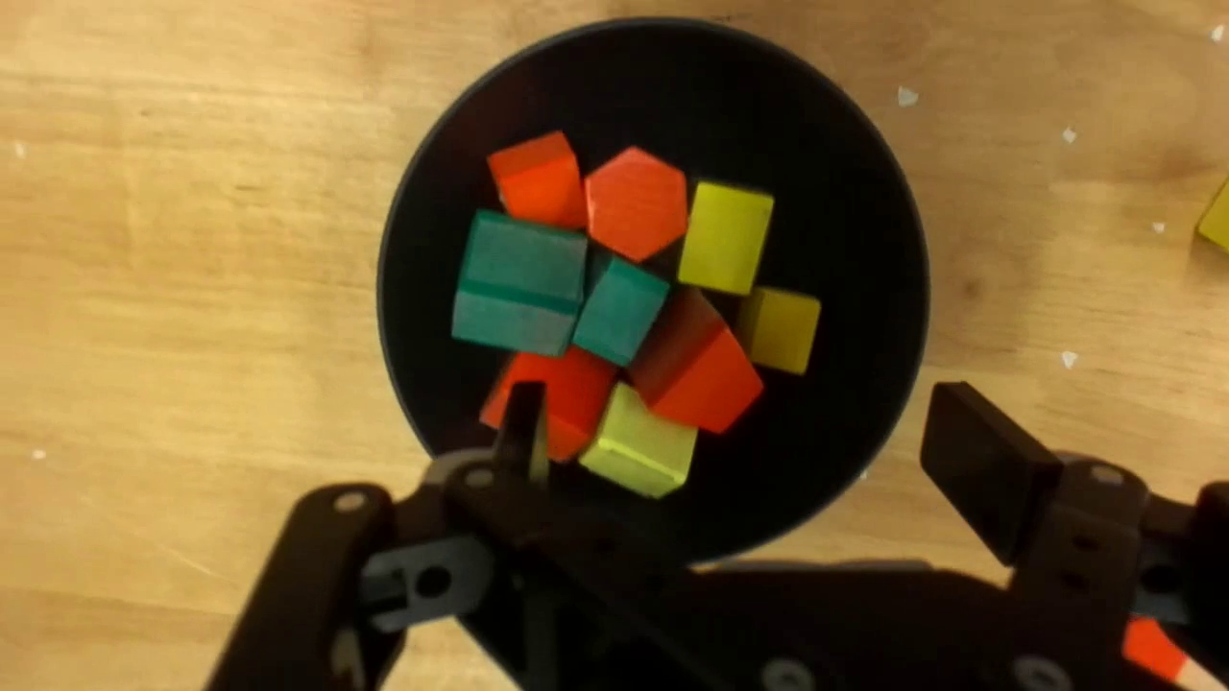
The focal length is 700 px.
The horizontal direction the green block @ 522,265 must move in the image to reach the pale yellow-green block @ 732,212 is right.
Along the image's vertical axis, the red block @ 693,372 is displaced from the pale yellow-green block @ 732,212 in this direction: down.
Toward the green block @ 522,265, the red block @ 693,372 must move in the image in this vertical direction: up.
